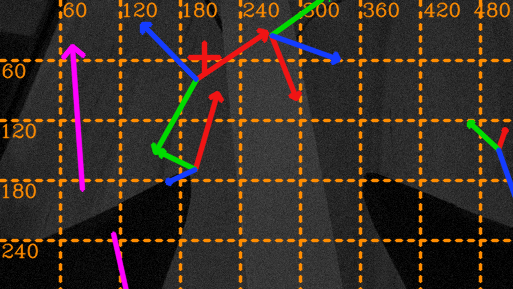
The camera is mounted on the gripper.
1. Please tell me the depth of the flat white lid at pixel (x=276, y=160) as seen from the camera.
151 millimetres
